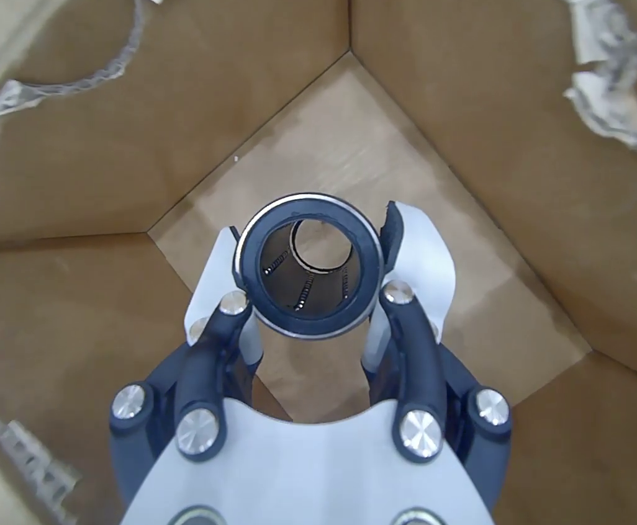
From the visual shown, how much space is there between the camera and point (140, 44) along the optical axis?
0.320ft

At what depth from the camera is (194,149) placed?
183 mm

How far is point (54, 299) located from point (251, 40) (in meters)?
0.163

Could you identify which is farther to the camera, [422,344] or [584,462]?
[584,462]

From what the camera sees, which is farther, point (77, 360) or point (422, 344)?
point (77, 360)

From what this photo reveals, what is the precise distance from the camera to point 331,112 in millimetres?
212

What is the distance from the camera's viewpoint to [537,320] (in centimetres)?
21.4

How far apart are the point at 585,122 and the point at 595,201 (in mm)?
39

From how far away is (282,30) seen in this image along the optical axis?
5.48 inches

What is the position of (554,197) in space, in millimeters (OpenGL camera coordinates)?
(110, 30, -129)

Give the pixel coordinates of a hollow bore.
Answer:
(308, 267)

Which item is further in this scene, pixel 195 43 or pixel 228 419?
pixel 195 43

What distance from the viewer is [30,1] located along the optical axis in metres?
0.070

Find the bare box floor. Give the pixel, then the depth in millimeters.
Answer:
(369, 162), 214 millimeters

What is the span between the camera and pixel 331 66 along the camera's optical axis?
20.5 centimetres

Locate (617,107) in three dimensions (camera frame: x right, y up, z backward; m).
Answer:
(0.083, 0.042, -0.070)

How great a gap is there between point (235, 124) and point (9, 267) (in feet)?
0.473

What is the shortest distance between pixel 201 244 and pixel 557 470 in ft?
0.920

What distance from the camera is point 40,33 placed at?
0.075 meters
